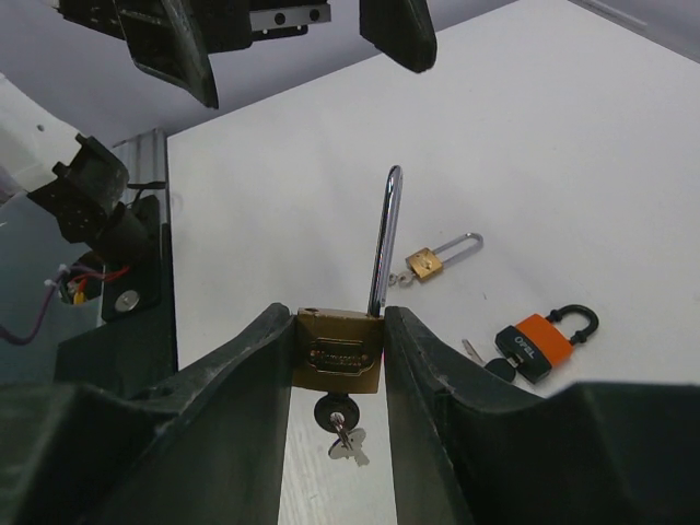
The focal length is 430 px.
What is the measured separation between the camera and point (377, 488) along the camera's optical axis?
319 millimetres

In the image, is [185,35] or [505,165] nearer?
[185,35]

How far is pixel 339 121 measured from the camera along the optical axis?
2.055 feet

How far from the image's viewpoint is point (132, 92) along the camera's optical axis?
26.98 inches

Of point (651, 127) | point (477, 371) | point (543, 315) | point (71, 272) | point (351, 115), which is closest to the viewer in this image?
point (477, 371)

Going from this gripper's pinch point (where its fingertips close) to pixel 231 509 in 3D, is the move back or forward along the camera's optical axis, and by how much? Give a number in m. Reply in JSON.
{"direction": "back", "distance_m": 0.076}

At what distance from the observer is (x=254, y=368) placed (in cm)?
8.9

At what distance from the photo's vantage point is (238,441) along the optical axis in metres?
0.071

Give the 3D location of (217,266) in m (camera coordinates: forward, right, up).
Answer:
(0.502, -0.152, -0.009)

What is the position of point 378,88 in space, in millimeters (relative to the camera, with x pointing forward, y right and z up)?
(660, 49, 263)

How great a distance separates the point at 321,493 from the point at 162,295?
11.15 inches

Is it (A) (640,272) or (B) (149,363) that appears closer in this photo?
(A) (640,272)

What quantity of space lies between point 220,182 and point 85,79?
285 millimetres

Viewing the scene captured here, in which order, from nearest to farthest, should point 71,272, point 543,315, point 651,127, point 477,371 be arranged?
point 477,371 → point 543,315 → point 651,127 → point 71,272

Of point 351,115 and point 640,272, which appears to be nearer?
point 640,272

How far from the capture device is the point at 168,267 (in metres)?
0.519

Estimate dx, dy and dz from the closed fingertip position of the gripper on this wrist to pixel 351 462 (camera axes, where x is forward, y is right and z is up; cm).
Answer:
(18.6, 0.6, -14.1)

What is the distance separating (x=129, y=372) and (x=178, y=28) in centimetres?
37.2

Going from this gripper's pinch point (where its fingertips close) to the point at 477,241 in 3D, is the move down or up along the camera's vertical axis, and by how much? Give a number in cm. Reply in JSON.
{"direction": "up", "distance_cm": 3.7}

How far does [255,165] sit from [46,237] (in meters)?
0.322

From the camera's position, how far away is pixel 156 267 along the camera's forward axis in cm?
51.0

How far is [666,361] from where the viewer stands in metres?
0.327

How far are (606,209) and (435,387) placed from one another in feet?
1.421

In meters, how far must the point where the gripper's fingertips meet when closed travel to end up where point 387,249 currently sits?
0.029

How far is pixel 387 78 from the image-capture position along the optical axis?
26.45 inches

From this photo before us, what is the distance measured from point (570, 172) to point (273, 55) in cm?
50.2

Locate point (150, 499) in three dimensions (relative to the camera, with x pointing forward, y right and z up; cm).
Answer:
(4.6, -2.1, -2.6)
